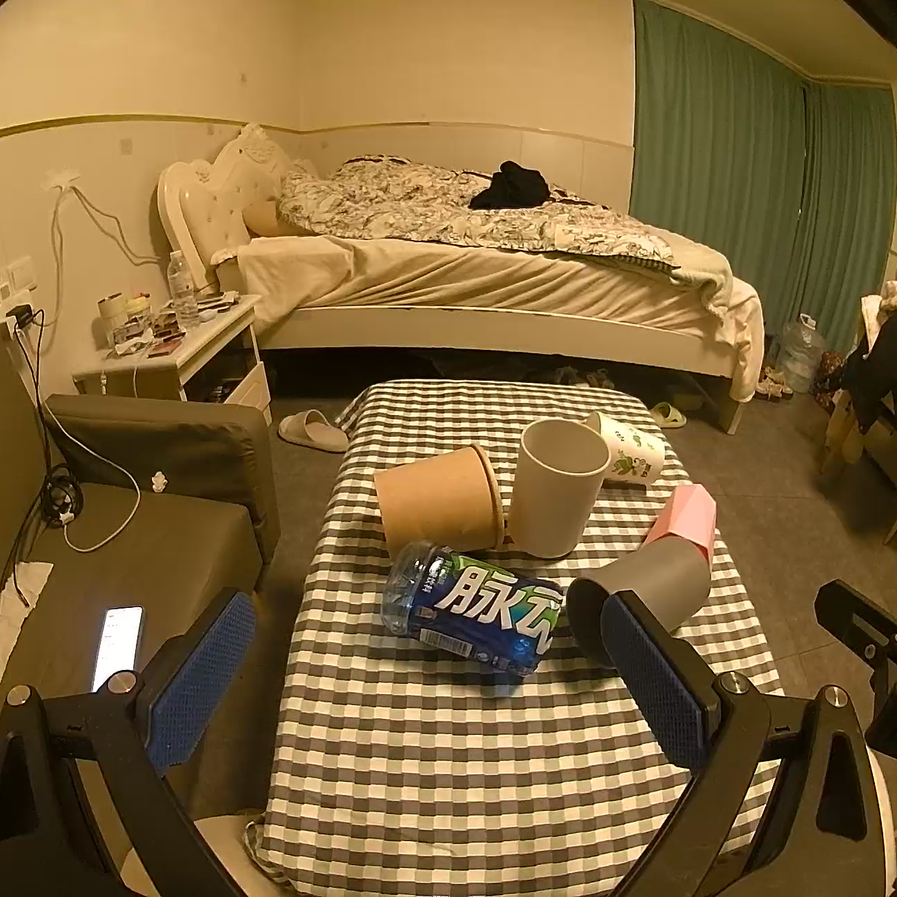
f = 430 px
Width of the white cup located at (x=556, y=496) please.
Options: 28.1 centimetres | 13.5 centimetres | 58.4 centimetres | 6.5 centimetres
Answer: 6.5 centimetres
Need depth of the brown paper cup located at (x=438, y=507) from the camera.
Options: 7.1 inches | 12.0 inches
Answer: 12.0 inches
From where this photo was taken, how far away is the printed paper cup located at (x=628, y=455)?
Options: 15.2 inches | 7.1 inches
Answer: 15.2 inches
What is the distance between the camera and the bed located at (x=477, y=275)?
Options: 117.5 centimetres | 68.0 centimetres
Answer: 117.5 centimetres
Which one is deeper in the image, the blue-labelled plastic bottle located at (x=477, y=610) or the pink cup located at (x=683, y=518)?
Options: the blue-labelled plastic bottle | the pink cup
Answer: the pink cup
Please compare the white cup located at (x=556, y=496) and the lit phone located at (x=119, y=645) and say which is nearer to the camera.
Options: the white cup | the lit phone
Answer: the white cup
